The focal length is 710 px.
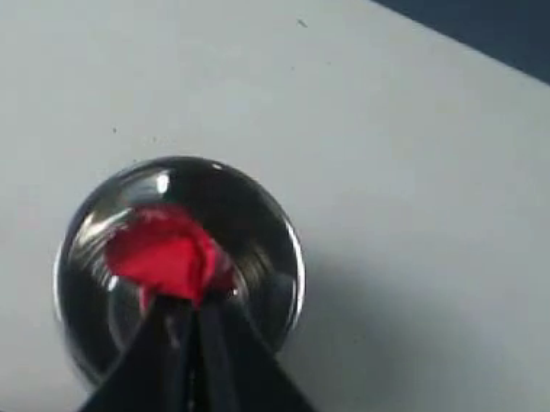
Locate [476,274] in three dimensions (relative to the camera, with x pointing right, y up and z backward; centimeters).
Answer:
(7.4, -2.5, -27.9)

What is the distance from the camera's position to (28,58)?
0.278m

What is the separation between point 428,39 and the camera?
307mm

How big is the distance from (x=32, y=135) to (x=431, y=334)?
16.6 cm

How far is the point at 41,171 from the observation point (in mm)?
265

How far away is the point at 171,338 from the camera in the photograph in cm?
9.8

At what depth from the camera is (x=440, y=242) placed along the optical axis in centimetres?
28.1

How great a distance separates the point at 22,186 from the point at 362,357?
13.9 cm

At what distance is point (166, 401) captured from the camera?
8.4 cm

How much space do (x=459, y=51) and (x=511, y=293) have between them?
0.334 ft

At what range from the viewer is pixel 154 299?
11.1 centimetres

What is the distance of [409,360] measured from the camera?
0.265 meters

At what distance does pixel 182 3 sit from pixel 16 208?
0.110 metres

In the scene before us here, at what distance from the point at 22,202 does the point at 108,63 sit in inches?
2.62

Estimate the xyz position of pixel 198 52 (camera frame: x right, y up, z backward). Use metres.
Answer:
(-0.031, 0.063, -0.290)

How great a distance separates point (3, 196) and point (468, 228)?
0.176m

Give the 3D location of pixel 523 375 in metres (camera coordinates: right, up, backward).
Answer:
(0.086, -0.059, -0.270)

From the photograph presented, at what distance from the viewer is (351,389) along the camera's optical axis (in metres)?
0.259
